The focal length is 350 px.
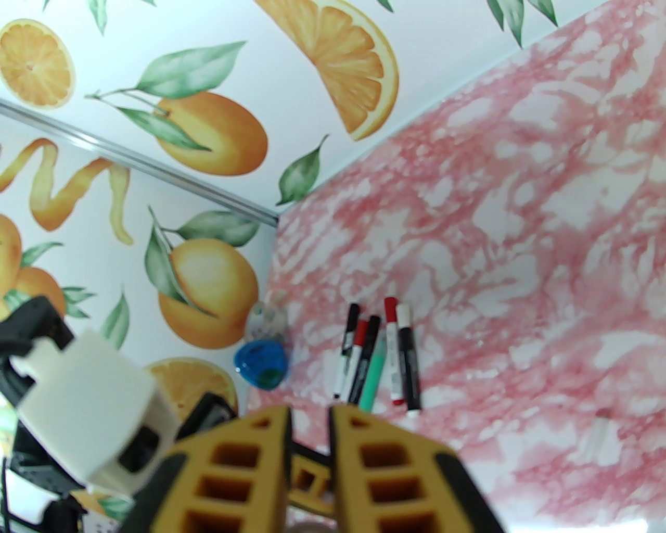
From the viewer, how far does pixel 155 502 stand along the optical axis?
0.138 feet

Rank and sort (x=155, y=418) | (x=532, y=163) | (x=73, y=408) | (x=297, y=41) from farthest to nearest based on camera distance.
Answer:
(x=297, y=41) → (x=532, y=163) → (x=155, y=418) → (x=73, y=408)

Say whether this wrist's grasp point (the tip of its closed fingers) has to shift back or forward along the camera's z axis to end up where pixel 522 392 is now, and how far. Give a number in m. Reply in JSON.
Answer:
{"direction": "forward", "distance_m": 0.167}

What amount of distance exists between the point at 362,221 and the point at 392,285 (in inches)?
5.92

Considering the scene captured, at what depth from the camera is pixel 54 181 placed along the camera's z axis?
64.9 cm

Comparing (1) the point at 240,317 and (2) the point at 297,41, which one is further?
(1) the point at 240,317

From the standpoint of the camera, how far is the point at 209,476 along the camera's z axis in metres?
0.06

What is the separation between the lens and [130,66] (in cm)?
51.6

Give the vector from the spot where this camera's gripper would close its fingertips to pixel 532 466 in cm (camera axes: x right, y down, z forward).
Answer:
(19.5, 14.4, 12.1)

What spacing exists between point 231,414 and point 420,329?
294 millimetres

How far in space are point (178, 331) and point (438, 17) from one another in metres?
0.81

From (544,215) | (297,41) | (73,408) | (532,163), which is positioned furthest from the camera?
(297,41)

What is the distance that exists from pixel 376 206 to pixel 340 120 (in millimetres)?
188

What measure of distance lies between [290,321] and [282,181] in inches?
13.37

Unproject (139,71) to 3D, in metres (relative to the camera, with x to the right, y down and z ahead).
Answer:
(-0.330, -0.343, 0.529)

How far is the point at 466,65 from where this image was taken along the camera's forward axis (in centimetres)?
44.5

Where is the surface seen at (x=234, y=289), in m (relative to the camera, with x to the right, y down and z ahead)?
(-0.199, 0.096, 0.867)

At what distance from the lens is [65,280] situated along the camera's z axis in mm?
624

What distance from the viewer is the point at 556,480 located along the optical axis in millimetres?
181

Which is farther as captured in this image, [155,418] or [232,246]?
[232,246]

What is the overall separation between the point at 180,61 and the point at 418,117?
0.43 m

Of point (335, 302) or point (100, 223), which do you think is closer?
point (335, 302)

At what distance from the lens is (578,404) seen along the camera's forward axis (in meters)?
0.20

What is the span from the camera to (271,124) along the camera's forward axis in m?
0.65

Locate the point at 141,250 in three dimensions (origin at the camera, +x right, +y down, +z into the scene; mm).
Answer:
(-406, -3, 754)

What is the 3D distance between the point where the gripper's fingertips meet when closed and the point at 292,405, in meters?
0.52

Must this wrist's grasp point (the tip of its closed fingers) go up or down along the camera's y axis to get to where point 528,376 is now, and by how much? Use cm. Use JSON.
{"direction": "down", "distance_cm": 6.7}
